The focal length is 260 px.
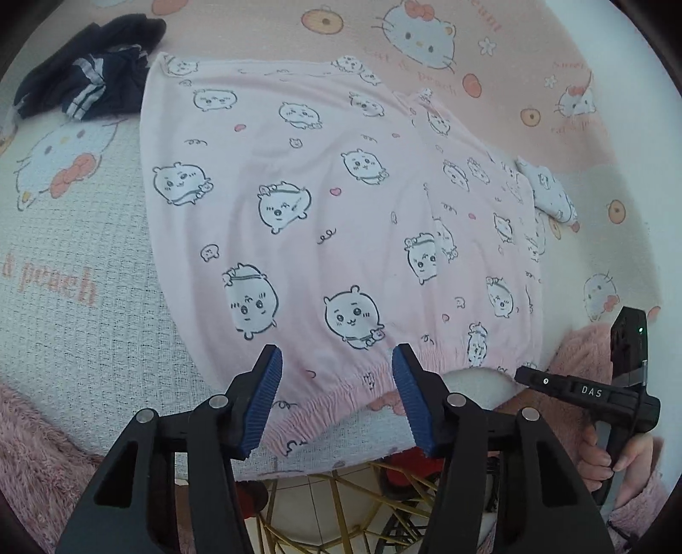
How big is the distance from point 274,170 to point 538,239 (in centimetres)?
40.9

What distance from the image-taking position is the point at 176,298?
13.5 cm

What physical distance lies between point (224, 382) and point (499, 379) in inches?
9.72

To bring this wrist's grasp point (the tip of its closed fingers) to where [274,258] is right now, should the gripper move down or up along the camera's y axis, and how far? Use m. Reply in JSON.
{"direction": "up", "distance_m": 0.051}

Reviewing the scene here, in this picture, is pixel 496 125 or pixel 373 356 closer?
pixel 373 356

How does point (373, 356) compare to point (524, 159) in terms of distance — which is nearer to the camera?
point (373, 356)

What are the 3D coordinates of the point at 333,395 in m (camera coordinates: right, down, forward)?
(-0.001, 0.067, 0.150)

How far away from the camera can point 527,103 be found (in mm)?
406

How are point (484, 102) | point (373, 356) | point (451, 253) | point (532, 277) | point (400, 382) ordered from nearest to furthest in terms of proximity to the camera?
point (400, 382)
point (373, 356)
point (451, 253)
point (532, 277)
point (484, 102)

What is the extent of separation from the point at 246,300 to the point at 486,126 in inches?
21.35

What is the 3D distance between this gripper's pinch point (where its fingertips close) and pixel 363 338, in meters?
0.042

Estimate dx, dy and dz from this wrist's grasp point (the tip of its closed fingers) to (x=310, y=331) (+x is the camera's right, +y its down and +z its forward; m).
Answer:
(-0.015, -0.006, 0.026)

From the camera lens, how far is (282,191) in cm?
18.3

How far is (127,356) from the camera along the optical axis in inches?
4.57

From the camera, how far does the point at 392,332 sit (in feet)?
0.581

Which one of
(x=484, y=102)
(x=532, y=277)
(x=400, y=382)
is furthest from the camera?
(x=484, y=102)

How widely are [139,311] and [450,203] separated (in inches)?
11.53

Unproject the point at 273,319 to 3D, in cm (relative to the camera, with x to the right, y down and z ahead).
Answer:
(-3.6, 2.1, 15.2)

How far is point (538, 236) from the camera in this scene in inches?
13.41

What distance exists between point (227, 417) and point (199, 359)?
0.250 ft

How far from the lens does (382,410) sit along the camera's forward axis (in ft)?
0.545

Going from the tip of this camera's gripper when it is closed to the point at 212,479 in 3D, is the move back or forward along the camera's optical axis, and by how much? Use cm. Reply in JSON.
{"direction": "back", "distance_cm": 8.6}

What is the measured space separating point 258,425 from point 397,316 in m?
0.130

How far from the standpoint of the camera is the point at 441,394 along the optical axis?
7.6cm

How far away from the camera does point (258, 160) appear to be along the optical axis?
0.183 m

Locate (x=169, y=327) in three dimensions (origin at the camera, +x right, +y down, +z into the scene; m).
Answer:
(-0.097, 0.025, 0.132)

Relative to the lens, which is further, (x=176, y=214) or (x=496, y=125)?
(x=496, y=125)
